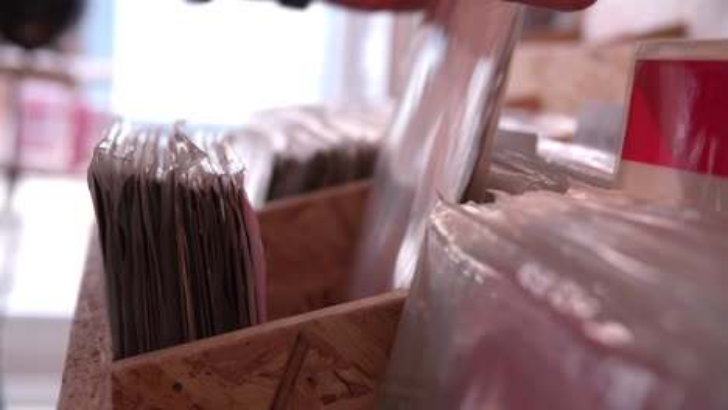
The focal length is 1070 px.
**Any idea how wide the stacked packets at (173,238) is? Give it in cm. Answer in a sentence.**
I'd say 15.0 cm.

**I want to know how far the stacked packets at (173,238) is from the camera. Give it in cm. Answer in a sentence.**
It's about 74.1 cm away.

